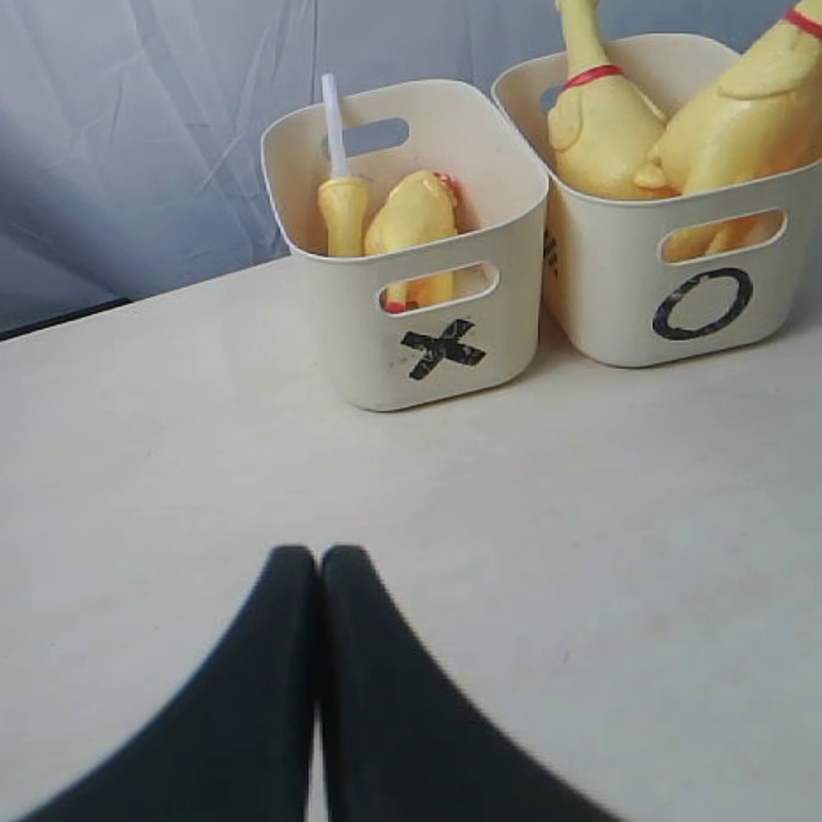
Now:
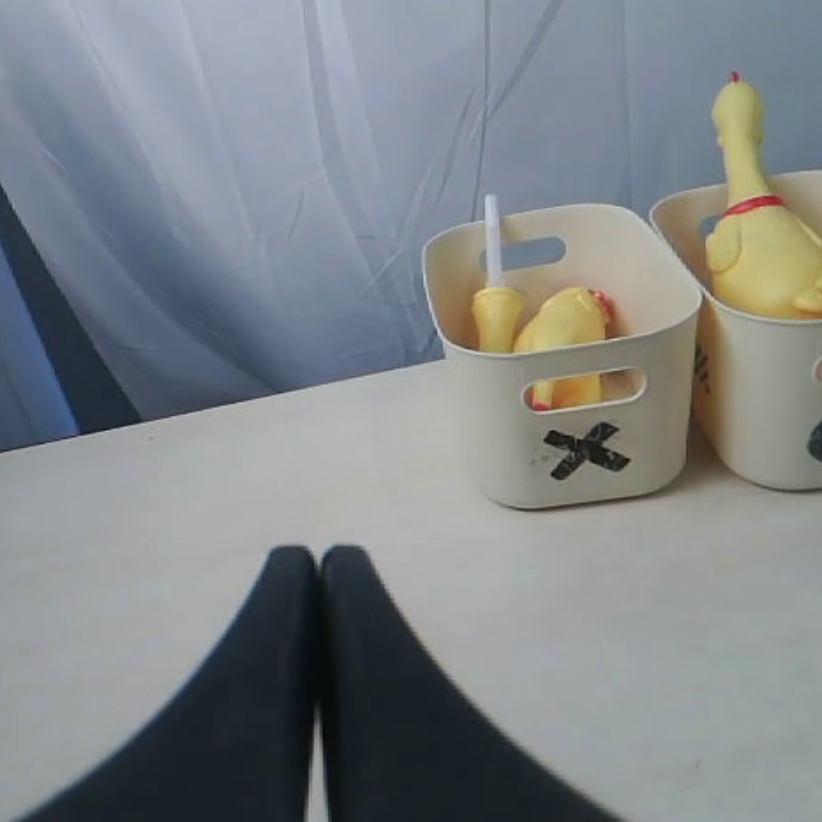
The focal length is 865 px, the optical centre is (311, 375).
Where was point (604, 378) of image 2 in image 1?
[456, 274]
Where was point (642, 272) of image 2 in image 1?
[488, 153]
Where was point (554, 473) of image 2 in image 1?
[413, 374]
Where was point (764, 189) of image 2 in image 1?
[603, 58]
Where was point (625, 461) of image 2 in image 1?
[481, 355]
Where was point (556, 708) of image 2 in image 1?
[429, 615]
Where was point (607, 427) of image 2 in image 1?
[463, 324]
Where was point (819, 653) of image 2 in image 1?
[670, 529]
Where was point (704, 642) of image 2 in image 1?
[565, 531]
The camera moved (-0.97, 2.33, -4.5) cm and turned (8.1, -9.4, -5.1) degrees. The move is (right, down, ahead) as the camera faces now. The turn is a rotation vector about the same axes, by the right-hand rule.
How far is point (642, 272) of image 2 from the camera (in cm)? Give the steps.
In image 1: (488, 153)
Lens distortion: small
With the camera's turn undone = (488, 153) rotated by (-8.1, 9.4, 5.1) degrees = (650, 295)
Parallax in y = 295 - 272 = 23 px
Pixels from centre = 295 - 375 = -80 px
Depth = (focal length · move down - pixels from centre · move ahead) / parallax = (865 · 2.33 - (-80) · (-4.5)) / 23 = (2015.45 - 360) / 23 = 1655.45 / 23 = 72.0 cm
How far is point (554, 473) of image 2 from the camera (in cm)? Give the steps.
In image 1: (413, 374)
Lens distortion: small
With the camera's turn undone = (413, 374) rotated by (-8.1, 9.4, 5.1) degrees = (557, 515)
Parallax in y = 515 - 473 = 42 px
Pixels from centre = 515 - 375 = 140 px
Depth = (focal length · move down - pixels from centre · move ahead) / parallax = (865 · 2.33 - 140 · (-4.5)) / 42 = (2015.45 - (-630)) / 42 = 2645.45 / 42 = 63.0 cm
